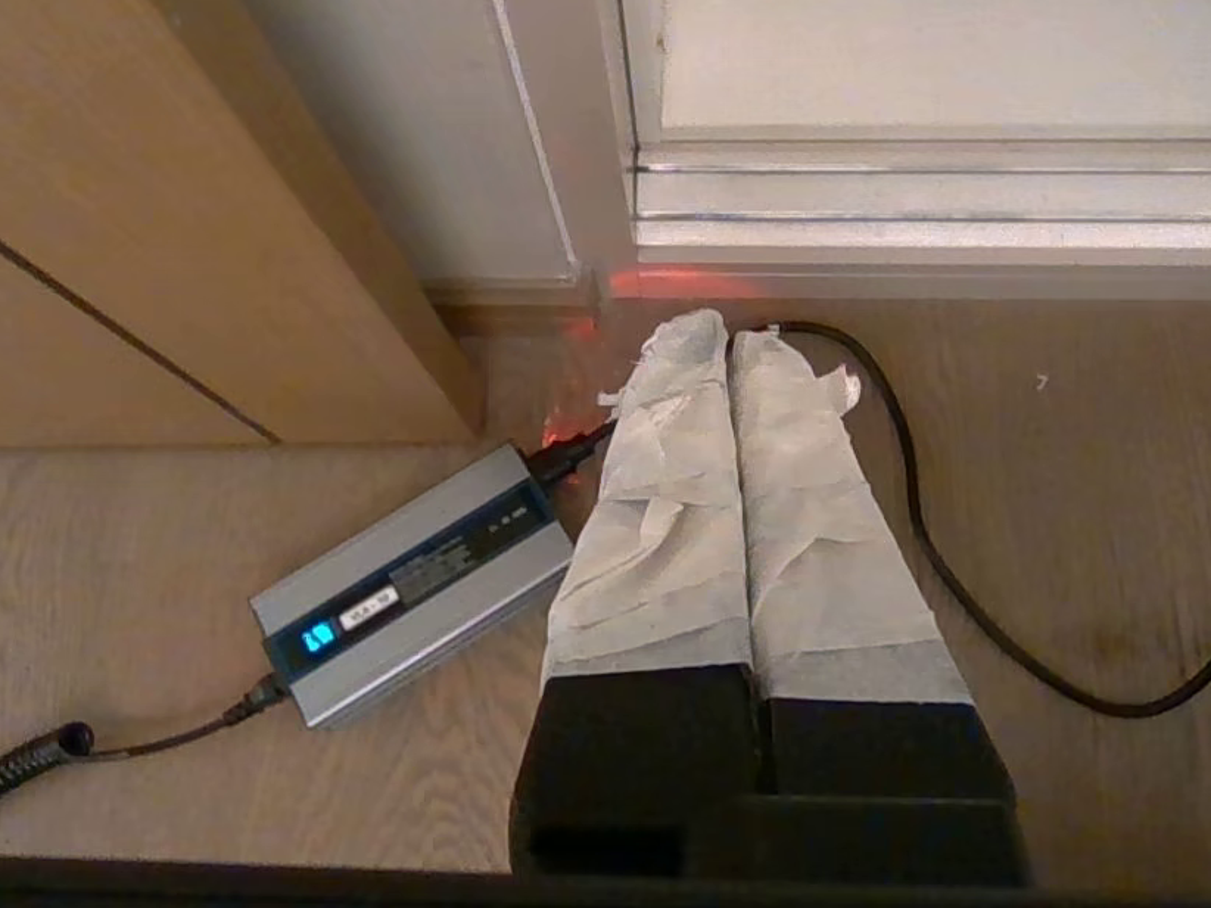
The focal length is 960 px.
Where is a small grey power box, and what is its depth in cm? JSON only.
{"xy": [451, 563], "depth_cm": 67.6}
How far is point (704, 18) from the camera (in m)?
0.793
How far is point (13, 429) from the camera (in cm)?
72.4
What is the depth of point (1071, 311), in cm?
76.6
